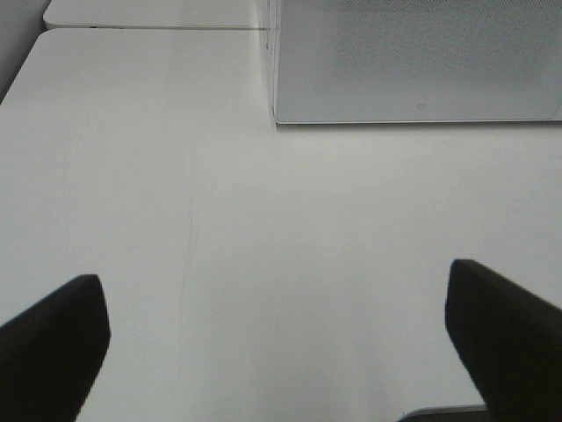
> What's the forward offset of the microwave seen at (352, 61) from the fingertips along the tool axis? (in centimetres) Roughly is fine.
40 cm.
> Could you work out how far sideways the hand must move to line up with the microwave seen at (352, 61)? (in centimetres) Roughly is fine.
Right 9 cm.
